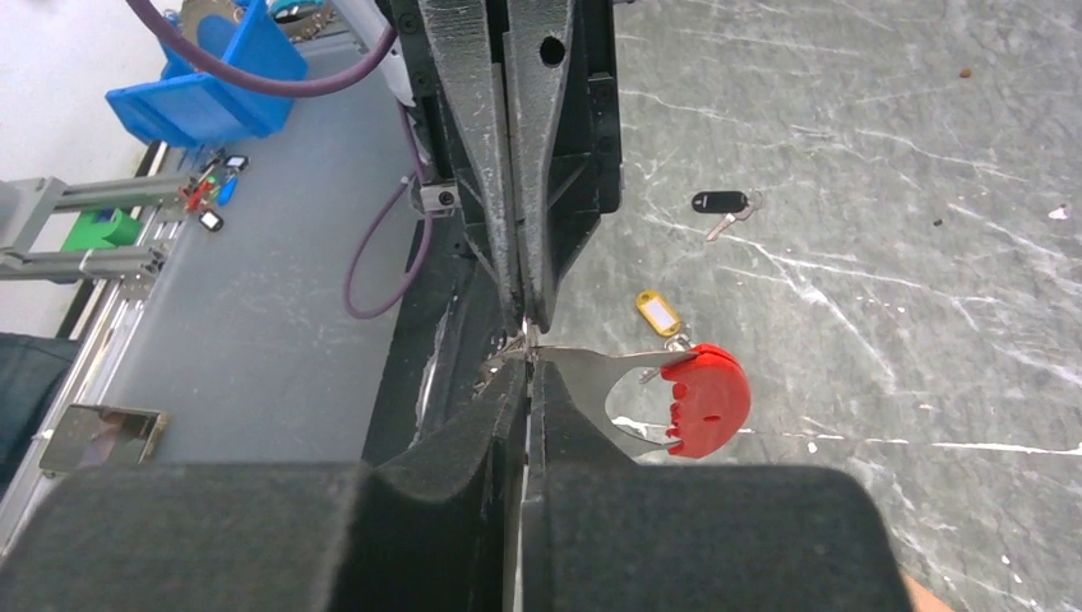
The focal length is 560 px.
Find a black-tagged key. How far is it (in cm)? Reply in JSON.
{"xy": [711, 203], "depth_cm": 50.7}
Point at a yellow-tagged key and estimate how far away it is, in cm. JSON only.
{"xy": [651, 305], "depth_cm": 47.9}
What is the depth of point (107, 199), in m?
0.811
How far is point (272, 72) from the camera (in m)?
0.745
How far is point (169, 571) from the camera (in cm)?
3.0
